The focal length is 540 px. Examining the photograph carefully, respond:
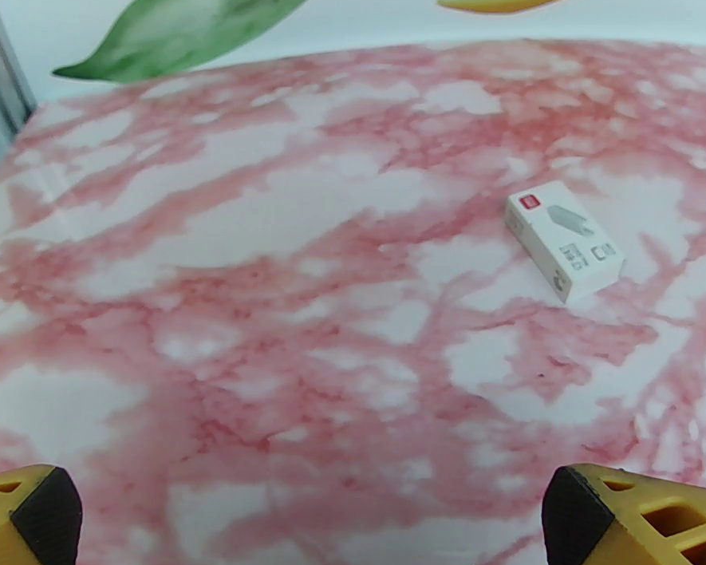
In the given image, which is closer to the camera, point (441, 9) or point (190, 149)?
point (190, 149)

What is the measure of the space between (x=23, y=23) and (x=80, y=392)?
13.61 inches

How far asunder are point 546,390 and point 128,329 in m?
0.174

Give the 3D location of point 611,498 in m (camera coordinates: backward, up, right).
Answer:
(-0.081, -0.038, 0.046)

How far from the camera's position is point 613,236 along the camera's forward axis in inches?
9.11

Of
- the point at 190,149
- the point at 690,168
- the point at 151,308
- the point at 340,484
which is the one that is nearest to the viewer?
the point at 340,484

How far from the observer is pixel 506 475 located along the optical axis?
0.169m

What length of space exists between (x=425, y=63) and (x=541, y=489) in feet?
0.931

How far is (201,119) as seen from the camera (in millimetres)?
327

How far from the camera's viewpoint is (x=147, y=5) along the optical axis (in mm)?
360

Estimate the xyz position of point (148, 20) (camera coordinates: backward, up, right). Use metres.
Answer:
(-0.371, 0.207, -0.160)

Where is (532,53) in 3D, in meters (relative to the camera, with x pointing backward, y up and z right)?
(-0.347, 0.161, 0.132)

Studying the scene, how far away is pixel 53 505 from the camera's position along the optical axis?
8.0 centimetres

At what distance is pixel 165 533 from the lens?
0.163 meters

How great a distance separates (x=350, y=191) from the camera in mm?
267

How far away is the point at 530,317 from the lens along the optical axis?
0.688 feet

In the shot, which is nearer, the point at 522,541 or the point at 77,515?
the point at 77,515

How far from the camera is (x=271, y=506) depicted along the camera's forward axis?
0.557ft

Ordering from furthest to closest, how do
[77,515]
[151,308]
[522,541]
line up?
[151,308], [522,541], [77,515]

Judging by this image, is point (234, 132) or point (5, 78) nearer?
point (234, 132)

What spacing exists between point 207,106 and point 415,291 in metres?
0.205

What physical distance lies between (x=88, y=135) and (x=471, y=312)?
11.17 inches

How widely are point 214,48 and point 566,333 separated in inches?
13.54
